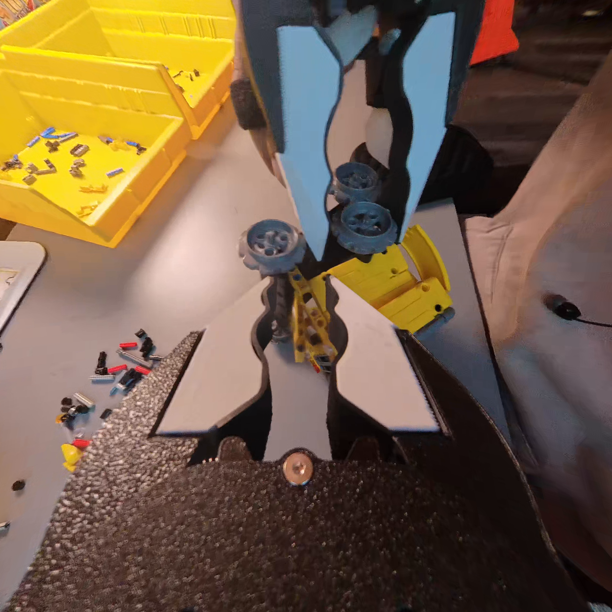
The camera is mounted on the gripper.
[request] I need to know: is the point at [463, 263] nearer the camera than the point at [445, 12] is? Write 1 for yes and 0 for no.
[reply] 0
[request] I need to know which is nearer the camera, the point at [76, 321] or the point at [167, 188].
[reply] the point at [76, 321]
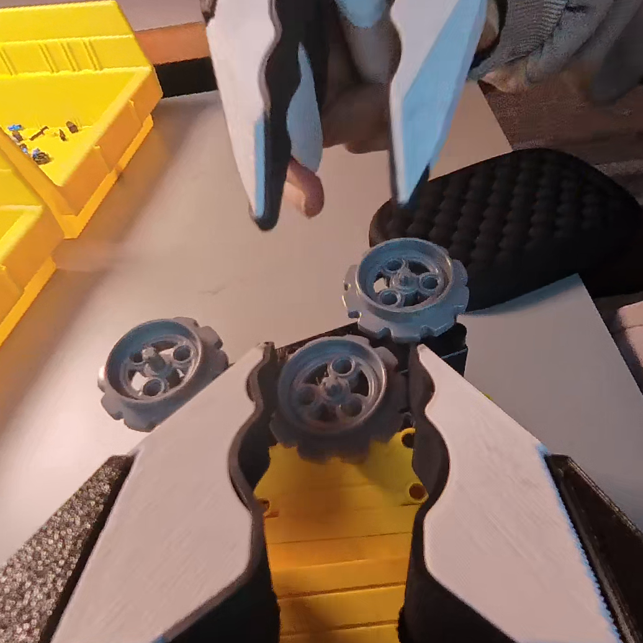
[request] I need to know: is the point at [390, 390] nearer the camera than the point at [506, 56] is? Write 1 for yes and 0 for no.
[reply] 1
[request] I need to know which is nearer the camera, the point at [341, 591] or the point at [363, 67].
[reply] the point at [341, 591]
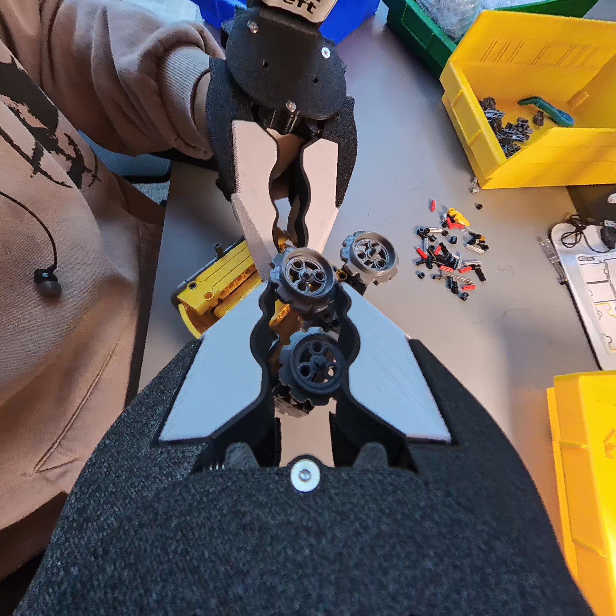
[request] I need to know: is the point at [404, 309] nearer the camera than the point at [519, 258] is? Write 1 for yes and 0 for no.
[reply] 1
[request] I need to know which is nearer the camera, the point at [397, 319] or the point at [401, 194].
[reply] the point at [397, 319]
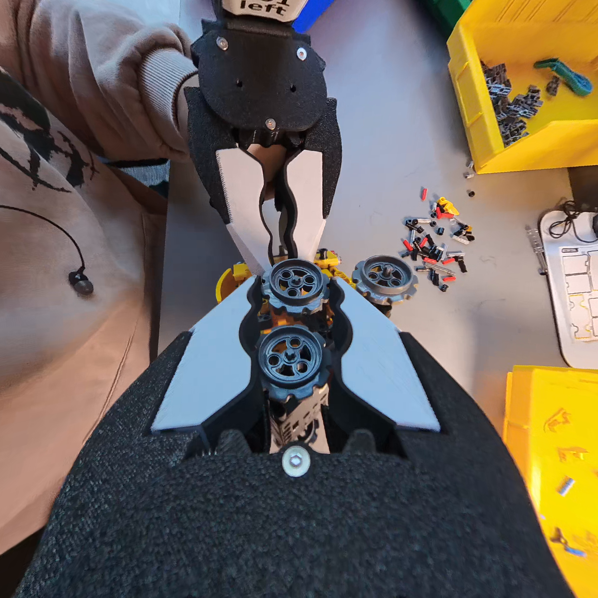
[request] I need to know: is the point at [321, 22] nearer the camera than the point at [268, 327] is? Write 1 for yes and 0 for no.
[reply] 0
